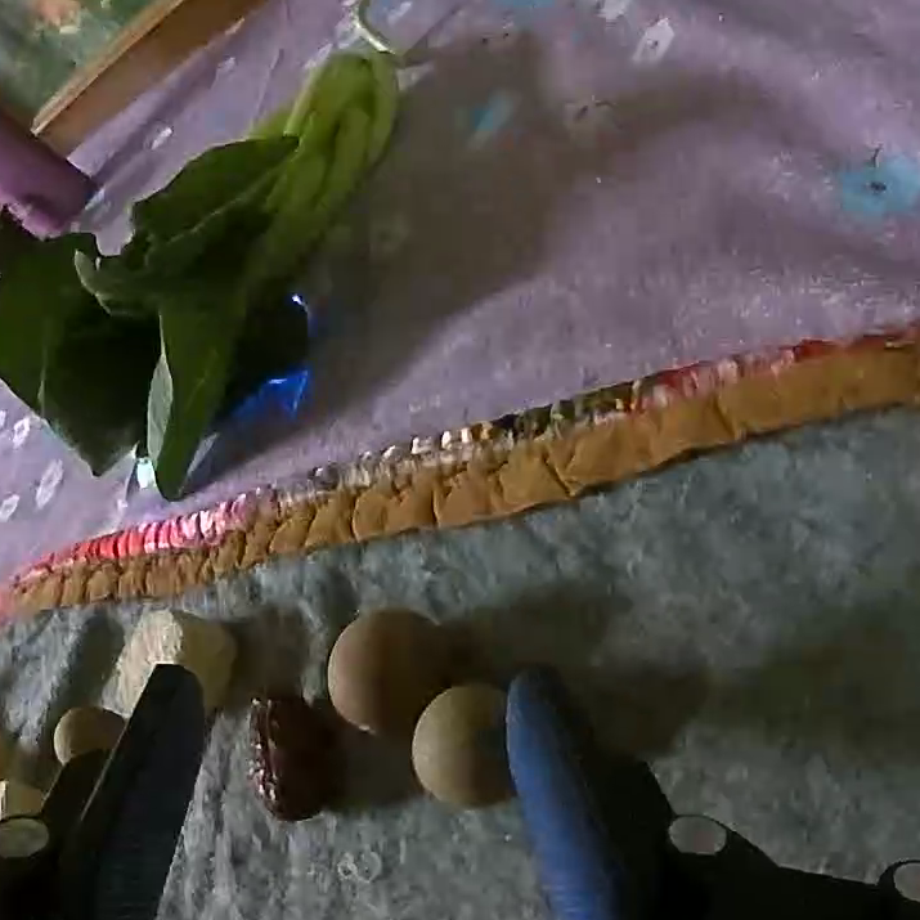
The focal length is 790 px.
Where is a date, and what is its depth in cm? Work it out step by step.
Location: (292, 754)
Opposite edges: (253, 762), (341, 753)
Apparent span = √((341 − 253)² + (762 − 753)²) = 88 px
True span ≈ 1.9 cm
Depth = focal length × true span / apparent span = 790 × 1.9 / 88 = 17.1 cm
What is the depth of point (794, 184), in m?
0.160
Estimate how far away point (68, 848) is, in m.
0.077
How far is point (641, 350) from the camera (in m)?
0.166
